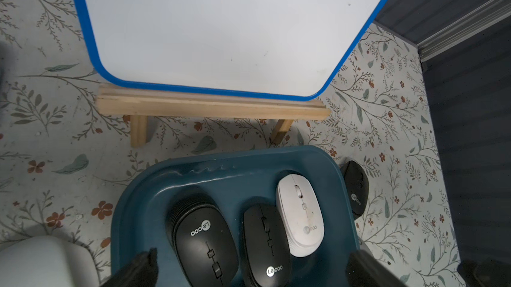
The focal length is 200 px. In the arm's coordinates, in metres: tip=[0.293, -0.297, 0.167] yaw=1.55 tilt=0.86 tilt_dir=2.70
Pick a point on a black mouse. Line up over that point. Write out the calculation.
Black mouse: pixel (204, 244)
Going straight down, the gripper lands at: (196, 234)
Offset right in the image: about 0.009 m
Offset up in the image: about -0.010 m
Image right, in the arm's axes = (cos(yaw), sin(yaw)) = (cos(1.55), sin(1.55)) = (0.021, 1.000)
Image up, in the arm's axes = (-sin(yaw), cos(yaw)) = (-1.000, 0.021)
Move = offset right * image right + offset up * image up = 0.009 * (0.021, 1.000) + (-0.010) * (-1.000, 0.021) = (0.010, 0.009) m
New position = tip + move = (0.293, -0.297) + (0.010, 0.009) = (0.303, -0.288) m
Length of the move = sqrt(0.010^2 + 0.009^2) = 0.013 m
Lined up before moving (within 0.02 m)? 0.013 < 0.02, so yes
